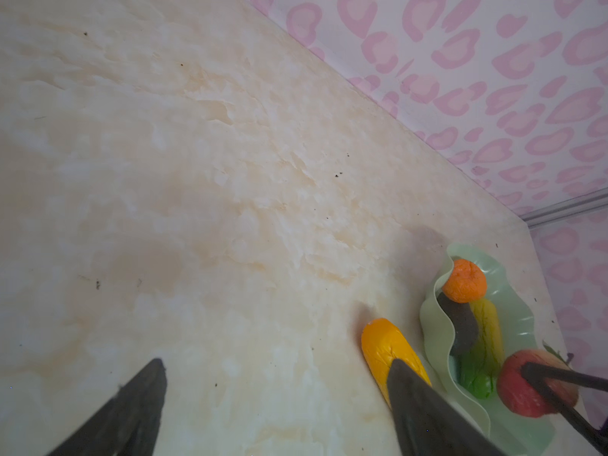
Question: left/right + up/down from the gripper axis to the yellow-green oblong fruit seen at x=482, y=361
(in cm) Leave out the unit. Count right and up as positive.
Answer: (+26.3, -19.8)

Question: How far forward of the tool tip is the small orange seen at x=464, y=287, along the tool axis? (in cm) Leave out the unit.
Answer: 18.5

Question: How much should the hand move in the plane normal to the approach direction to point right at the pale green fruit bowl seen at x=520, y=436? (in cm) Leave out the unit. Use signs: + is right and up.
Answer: (+28.1, -24.1)

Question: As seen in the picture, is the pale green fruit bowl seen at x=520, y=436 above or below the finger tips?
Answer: below

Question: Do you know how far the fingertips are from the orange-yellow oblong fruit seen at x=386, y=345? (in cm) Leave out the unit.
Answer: 20.4

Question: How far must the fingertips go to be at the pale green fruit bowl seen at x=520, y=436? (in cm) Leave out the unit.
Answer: 38.2

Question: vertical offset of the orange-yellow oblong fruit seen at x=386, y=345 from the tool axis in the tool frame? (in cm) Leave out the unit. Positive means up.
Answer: -12.5

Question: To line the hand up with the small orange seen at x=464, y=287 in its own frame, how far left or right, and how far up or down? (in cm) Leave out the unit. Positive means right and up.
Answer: (+23.5, -11.5)

